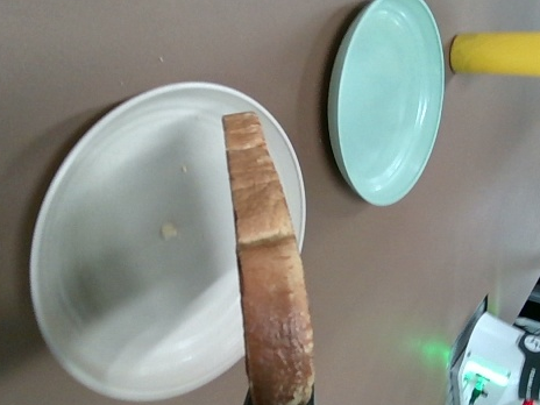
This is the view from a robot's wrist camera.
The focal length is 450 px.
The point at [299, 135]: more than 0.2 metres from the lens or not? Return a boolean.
True
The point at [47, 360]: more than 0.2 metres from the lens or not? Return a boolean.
True
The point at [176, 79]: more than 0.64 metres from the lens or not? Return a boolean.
False
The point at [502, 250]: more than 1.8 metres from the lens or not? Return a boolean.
False
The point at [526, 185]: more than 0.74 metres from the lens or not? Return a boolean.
True
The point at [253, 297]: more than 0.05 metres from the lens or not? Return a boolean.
True
